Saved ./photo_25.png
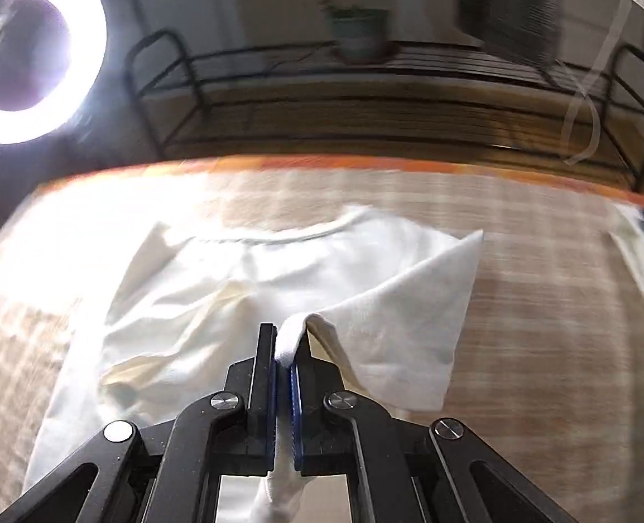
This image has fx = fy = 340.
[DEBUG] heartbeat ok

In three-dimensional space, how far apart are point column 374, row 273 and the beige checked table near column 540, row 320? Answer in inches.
4.7 inches
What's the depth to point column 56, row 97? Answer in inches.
11.7 inches
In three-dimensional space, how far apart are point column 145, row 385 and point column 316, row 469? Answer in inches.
5.9 inches
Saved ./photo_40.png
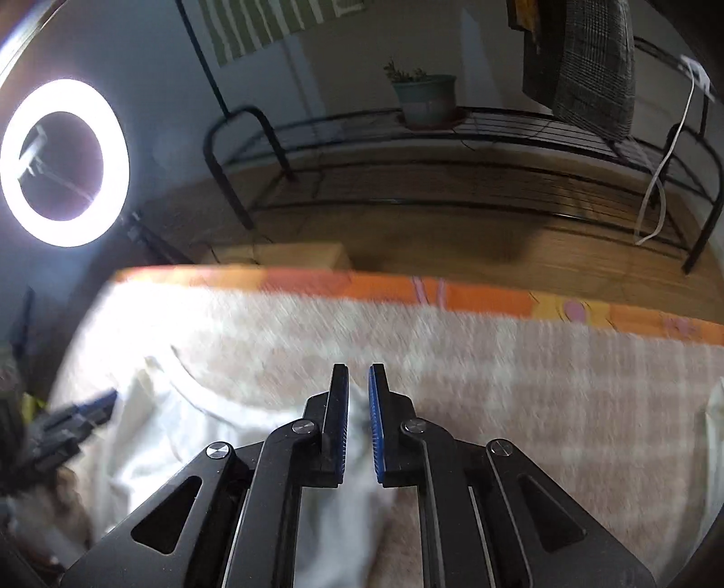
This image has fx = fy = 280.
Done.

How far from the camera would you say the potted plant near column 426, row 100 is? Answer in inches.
18.2 inches
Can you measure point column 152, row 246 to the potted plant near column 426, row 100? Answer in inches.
22.9 inches
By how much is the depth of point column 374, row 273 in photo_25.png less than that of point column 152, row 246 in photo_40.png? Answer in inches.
4.7 inches
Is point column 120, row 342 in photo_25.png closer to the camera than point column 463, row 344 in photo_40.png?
No
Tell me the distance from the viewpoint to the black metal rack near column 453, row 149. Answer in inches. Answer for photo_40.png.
31.8 inches
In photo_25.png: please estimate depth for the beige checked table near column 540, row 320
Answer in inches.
7.5 inches
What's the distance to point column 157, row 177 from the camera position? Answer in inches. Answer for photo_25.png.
13.4 inches
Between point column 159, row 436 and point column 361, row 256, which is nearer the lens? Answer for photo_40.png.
Point column 159, row 436
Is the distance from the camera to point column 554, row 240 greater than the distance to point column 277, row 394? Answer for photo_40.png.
Yes
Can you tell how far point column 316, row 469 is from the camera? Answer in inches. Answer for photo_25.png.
2.6 inches
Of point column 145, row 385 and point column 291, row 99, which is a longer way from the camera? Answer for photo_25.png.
Point column 291, row 99
